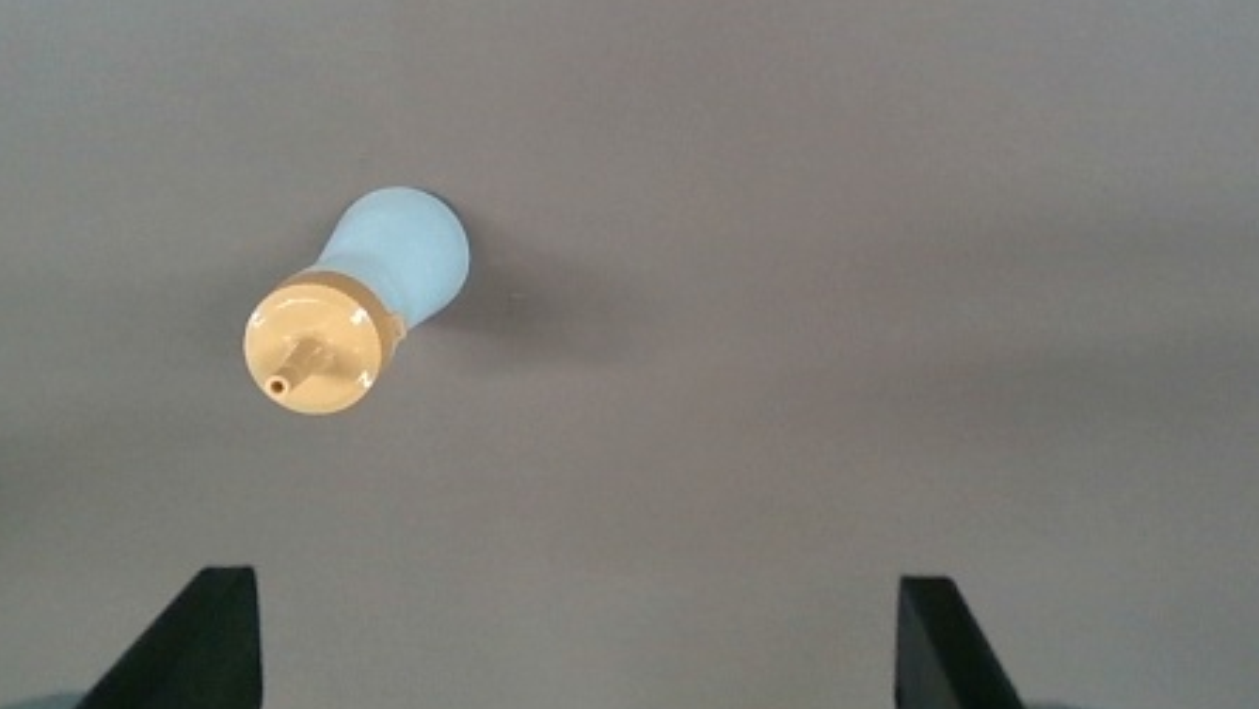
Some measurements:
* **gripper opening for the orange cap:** 2.0 in
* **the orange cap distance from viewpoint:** 16.2 in
